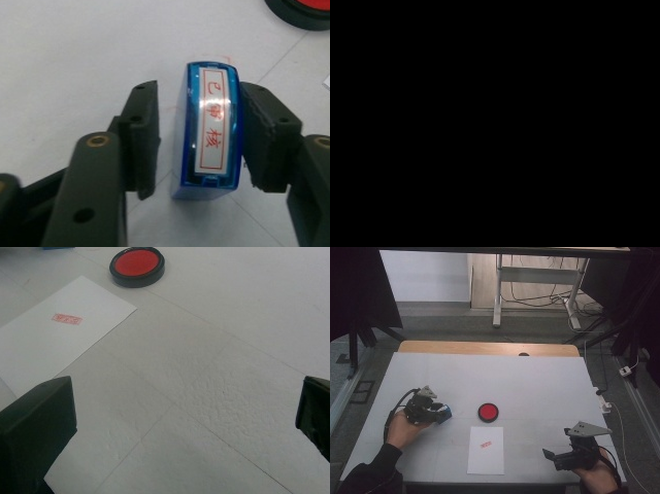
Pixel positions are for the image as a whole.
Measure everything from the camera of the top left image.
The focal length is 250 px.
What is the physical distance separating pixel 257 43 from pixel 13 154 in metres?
0.157

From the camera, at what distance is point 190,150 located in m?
0.095

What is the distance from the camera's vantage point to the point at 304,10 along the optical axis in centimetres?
15.7

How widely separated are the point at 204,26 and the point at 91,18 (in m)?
0.073

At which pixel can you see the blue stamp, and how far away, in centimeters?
(213,136), 8.9 centimeters

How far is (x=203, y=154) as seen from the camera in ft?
0.299

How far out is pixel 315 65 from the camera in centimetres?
15.7

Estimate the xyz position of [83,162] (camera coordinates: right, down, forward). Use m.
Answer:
(-0.021, 0.010, 0.066)

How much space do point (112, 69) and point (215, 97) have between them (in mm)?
83

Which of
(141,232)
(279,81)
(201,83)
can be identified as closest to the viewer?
(201,83)

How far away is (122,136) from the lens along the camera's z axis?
81mm

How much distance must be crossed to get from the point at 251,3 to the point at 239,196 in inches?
5.15

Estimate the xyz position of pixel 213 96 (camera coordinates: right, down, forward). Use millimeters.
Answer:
(17, -10, 91)

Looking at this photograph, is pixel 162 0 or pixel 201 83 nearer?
pixel 201 83

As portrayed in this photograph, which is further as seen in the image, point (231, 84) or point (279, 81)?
point (279, 81)

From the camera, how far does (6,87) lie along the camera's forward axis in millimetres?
148

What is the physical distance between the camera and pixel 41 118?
5.62 inches

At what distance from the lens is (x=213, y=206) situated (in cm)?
12.8
